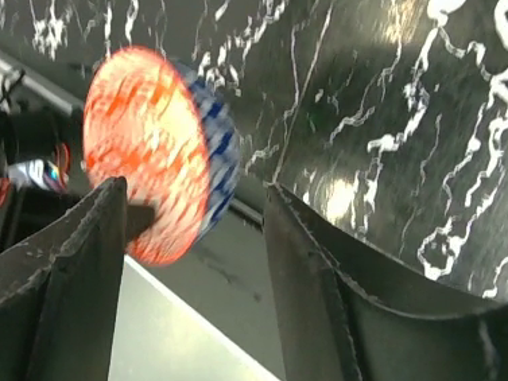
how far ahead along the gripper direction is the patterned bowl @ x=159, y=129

11.7 cm

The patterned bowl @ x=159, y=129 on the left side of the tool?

yes

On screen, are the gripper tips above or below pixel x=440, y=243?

above

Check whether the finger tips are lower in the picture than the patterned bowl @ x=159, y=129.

yes

